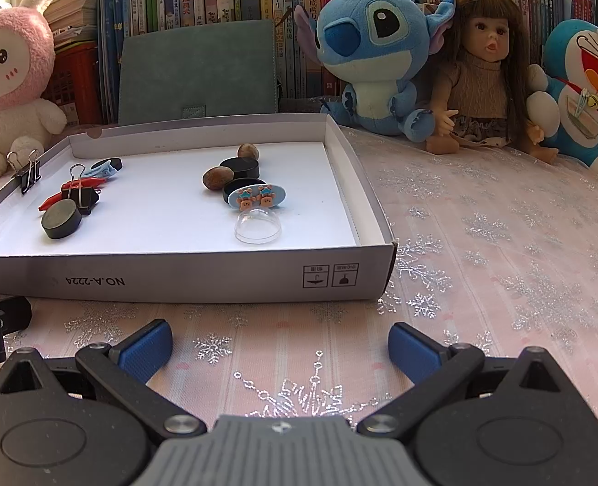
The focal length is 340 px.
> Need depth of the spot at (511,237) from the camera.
Maybe 22.6 cm.
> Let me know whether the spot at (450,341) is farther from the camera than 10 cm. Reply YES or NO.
YES
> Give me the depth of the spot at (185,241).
The camera is 21.0 cm from the spot at (185,241).
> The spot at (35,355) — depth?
About 6.8 cm from the camera.
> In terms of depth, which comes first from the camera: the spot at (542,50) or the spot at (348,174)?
Pretty sure it's the spot at (348,174).
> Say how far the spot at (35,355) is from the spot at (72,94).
Around 50.9 cm, point to point.
